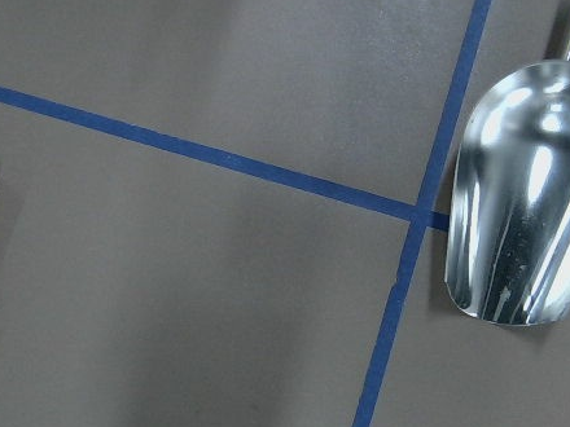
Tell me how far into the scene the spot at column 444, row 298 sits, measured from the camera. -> 35.4 cm
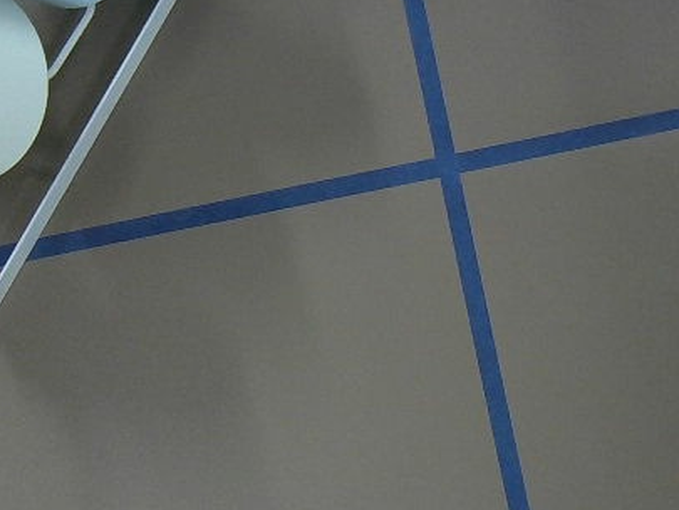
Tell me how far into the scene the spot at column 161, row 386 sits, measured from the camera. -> 38.5 cm
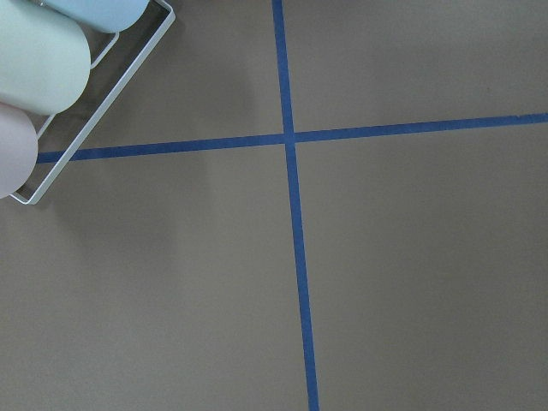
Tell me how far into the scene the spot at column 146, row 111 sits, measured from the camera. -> 38.3 cm
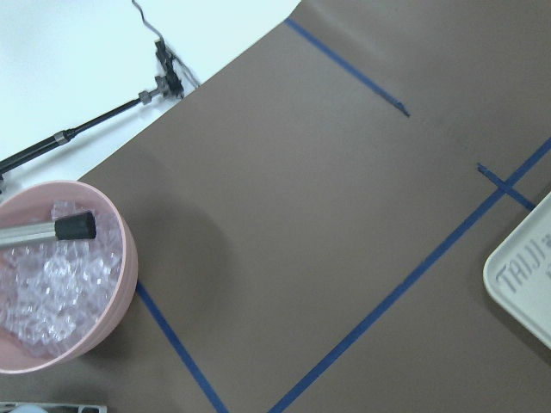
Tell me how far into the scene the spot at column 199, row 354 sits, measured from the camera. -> 44.6 cm
